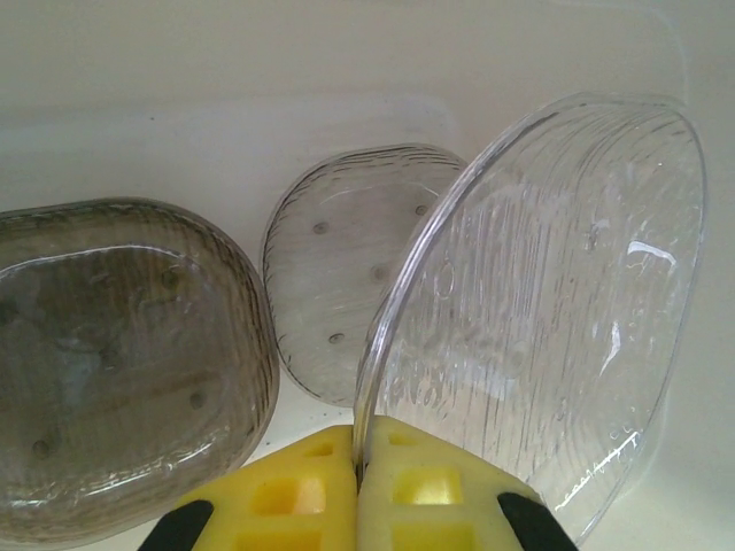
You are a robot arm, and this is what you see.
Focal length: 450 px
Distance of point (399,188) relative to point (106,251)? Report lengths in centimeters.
14.9 cm
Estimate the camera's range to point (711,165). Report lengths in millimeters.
402 mm
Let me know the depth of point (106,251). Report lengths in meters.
0.190 m
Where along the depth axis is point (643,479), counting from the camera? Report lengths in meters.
0.443 m
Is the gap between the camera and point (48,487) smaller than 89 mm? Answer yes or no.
No
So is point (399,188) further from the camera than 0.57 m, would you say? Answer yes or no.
No
